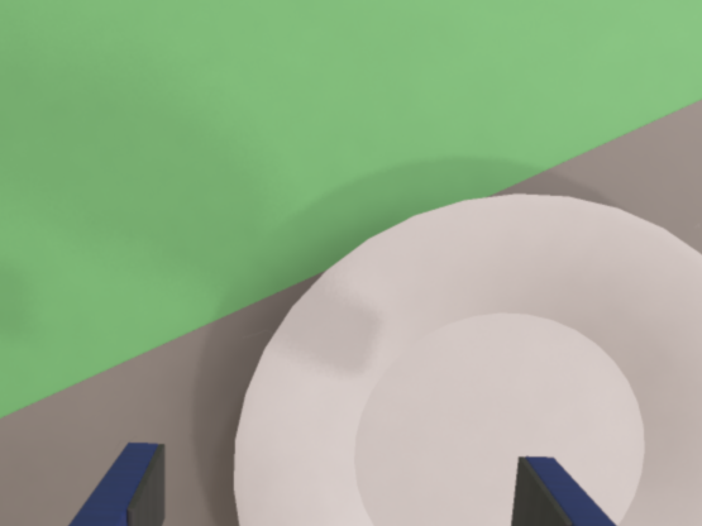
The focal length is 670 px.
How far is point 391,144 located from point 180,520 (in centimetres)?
11.9

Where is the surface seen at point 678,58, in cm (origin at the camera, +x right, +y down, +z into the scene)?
(8.4, -5.2, 17.8)

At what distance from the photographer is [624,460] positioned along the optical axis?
186mm

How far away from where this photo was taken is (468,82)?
17.5 centimetres

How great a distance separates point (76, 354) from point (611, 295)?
5.55 inches

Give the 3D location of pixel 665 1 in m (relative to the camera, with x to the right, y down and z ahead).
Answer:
(0.079, -0.066, 0.176)

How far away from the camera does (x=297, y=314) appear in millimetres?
162

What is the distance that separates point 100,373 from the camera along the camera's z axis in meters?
0.178

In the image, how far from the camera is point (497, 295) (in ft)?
0.574

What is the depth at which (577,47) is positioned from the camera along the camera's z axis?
176mm

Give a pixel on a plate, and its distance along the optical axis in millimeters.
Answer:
(485,382), 181 millimeters

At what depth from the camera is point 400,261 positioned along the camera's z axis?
16.5 cm

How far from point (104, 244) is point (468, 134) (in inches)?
3.93

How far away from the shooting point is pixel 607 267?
6.70 inches
